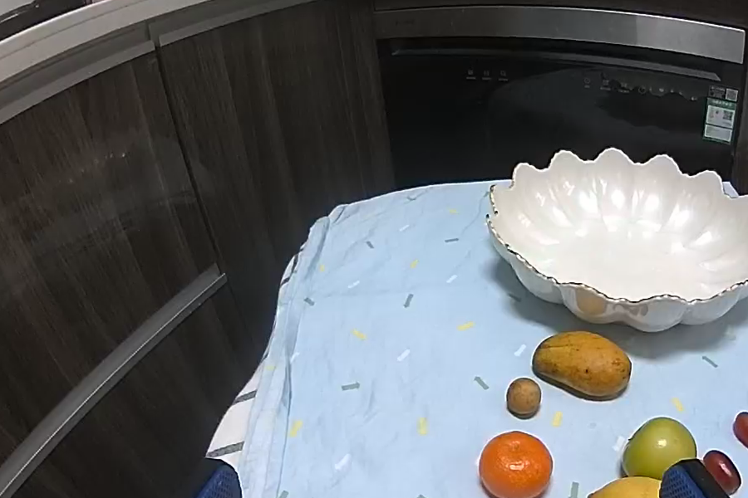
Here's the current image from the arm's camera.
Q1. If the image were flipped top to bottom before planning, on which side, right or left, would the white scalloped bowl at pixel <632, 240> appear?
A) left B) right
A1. B) right

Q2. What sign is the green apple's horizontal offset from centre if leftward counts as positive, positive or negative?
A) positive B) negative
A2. B) negative

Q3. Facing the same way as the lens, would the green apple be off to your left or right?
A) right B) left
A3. A) right

